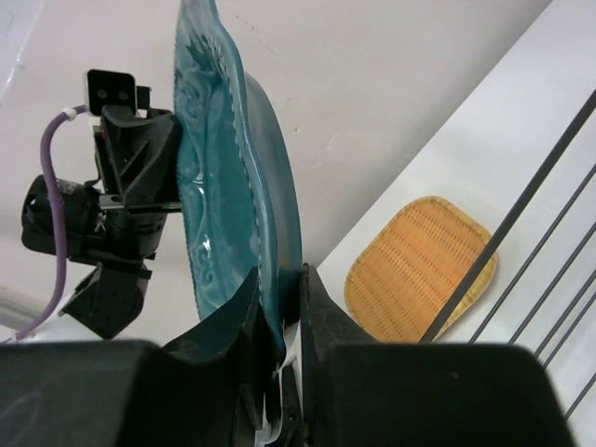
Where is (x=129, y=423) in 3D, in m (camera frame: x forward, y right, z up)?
(0.033, -0.015, -0.018)

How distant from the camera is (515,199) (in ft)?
1.340

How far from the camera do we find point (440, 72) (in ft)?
1.974

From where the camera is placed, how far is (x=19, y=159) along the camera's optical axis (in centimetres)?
54.7

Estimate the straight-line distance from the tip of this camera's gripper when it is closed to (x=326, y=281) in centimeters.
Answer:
49.7

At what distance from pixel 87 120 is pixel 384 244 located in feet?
1.537

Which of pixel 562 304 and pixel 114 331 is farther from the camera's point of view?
pixel 114 331

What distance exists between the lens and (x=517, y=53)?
1.772ft

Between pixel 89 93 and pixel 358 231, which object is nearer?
pixel 89 93

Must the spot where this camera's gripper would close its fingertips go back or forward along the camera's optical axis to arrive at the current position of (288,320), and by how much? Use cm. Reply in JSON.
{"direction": "back", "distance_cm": 2.9}

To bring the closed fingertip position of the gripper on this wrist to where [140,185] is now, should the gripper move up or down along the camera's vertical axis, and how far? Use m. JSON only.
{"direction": "up", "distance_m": 0.049}

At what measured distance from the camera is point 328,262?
26.20 inches

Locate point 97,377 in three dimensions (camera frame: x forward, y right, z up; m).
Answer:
(0.032, -0.018, -0.013)

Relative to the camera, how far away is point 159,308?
744mm

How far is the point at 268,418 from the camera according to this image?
113 millimetres

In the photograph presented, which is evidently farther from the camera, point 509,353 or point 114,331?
point 114,331

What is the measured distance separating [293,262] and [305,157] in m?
0.529

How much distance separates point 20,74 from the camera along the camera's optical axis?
0.500 metres

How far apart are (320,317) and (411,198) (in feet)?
1.662

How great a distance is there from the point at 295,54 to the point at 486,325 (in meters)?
0.456

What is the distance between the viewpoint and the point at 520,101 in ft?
1.585

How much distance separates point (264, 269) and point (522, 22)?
685mm

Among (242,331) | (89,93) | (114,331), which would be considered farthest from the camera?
(114,331)

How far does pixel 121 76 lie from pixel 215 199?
0.202 meters

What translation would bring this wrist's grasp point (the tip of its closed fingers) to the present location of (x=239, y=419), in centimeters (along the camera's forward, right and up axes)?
(-8.1, -0.6, -1.7)

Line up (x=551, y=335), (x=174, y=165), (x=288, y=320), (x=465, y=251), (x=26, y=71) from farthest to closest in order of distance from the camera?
1. (x=26, y=71)
2. (x=465, y=251)
3. (x=551, y=335)
4. (x=174, y=165)
5. (x=288, y=320)

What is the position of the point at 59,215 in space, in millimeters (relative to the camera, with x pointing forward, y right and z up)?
(327, -216, 9)
